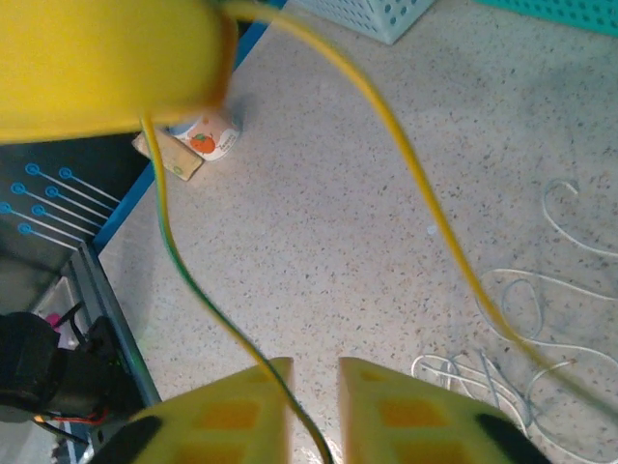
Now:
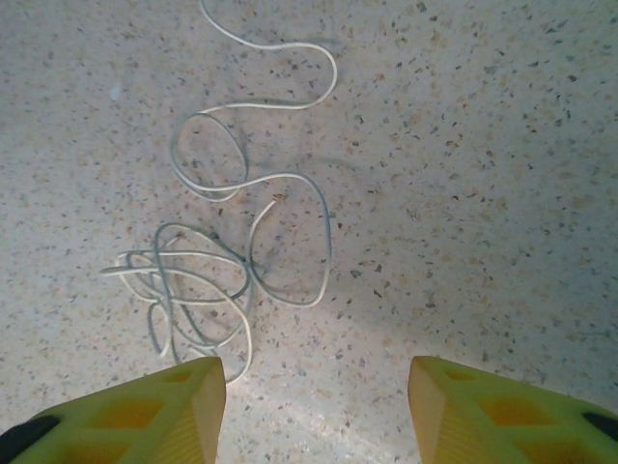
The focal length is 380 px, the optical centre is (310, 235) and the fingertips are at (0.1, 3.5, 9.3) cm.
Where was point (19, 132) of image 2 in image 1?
[344, 230]
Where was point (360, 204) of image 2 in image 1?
out of view
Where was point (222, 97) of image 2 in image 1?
[529, 264]
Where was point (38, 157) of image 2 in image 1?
[354, 252]
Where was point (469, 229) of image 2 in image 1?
out of view
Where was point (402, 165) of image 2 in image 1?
out of view
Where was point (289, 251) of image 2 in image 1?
[568, 406]
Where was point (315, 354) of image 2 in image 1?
out of view
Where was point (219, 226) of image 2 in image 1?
[503, 360]
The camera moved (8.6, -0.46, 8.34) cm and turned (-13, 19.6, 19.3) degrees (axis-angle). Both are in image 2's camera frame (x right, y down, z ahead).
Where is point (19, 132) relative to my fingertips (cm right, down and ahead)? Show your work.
Match in image 1: (344, 230)
Lens distortion: small
Without the rotation = (344, 230) rotated by (13, -19.6, -19.3) degrees = (194, 152)
Shift in x = 194 − 19 = 175 px
Pixels from centre = 194 − 310 = -116 px
Depth = (focal length × move right − pixels from centre × move ahead) / shift = (380 × 8.6 − (-116) × 8.34) / 175 = (3268 − (-967.44)) / 175 = 4235.44 / 175 = 24.2 cm
Right of the camera ≈ -18.8 cm
Down from the camera ≈ -6.7 cm
From the fingertips = (right, down, depth) − fingertips = (-18.8, -6.7, 24.2) − (0.1, 3.5, 9.3) = (-18.9, -10.2, 14.9) cm
Between the fingers? no
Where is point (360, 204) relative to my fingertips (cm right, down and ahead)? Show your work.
Match in image 1: out of view, so can't triangulate
Depth by eye ≈ 15.8 cm
Right of the camera = (x − centre x) × depth / focal length = (360 − 310) × 15.8 / 380 = 2.1 cm
Down from the camera = (y − centre y) × depth / focal length = (204 − 235) × 15.8 / 380 = -1.3 cm
From the fingertips = (right, down, depth) − fingertips = (2.1, -1.3, 15.8) − (0.1, 3.5, 9.3) = (2.0, -4.8, 6.5) cm
Between the fingers? no
